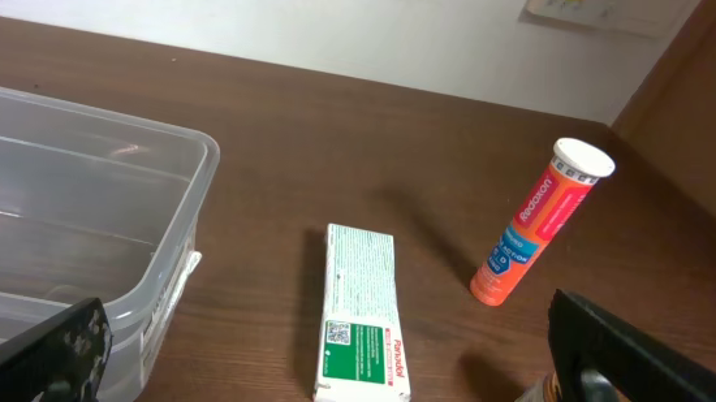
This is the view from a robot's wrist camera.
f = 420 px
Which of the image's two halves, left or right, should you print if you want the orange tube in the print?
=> Right
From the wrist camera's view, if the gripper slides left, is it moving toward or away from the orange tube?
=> Away from
